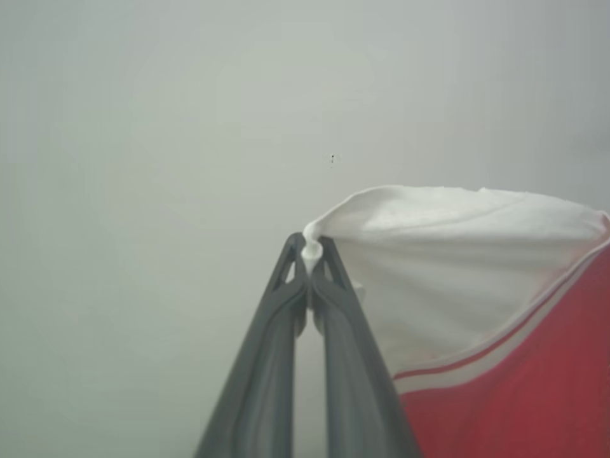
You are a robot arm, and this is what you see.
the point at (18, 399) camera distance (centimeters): 64
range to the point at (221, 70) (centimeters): 63
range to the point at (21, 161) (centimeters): 62
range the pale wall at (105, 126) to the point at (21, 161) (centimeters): 18
